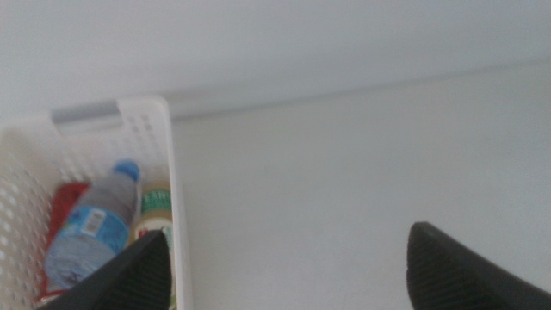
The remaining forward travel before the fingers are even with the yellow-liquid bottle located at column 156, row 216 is 28.3 cm.
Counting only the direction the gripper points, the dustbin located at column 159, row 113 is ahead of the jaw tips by 34.1 cm.
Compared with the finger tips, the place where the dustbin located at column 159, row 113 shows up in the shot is higher.
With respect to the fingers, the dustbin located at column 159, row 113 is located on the left.
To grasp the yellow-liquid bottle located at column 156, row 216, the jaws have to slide left.
